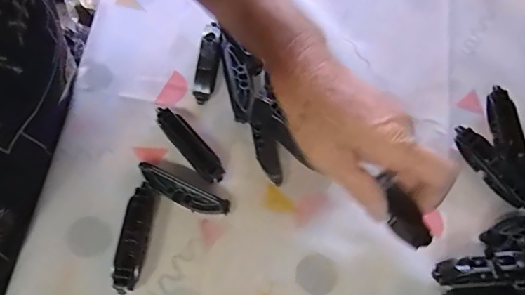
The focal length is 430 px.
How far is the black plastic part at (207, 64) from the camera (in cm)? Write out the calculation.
Opposite edges: (213, 32), (200, 104)
Actual size ≈ 6.6 cm
Size in the image = √((213 − 200)² + (104 − 32)²) = 73 px
Distance = focal length × actual size / size in the image = 430 × 6.6 / 73 = 38.9 cm
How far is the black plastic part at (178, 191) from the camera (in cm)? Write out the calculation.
Opposite edges: (138, 166), (229, 210)
Actual size ≈ 8.1 cm
Size in the image = √((229 − 138)² + (210 − 166)²) = 101 px
Distance = focal length × actual size / size in the image = 430 × 8.1 / 101 = 34.5 cm
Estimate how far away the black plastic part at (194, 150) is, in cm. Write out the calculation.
Opposite edges: (158, 107), (221, 180)
Actual size ≈ 8.1 cm
Size in the image = √((221 − 158)² + (180 − 107)²) = 96 px
Distance = focal length × actual size / size in the image = 430 × 8.1 / 96 = 36.3 cm
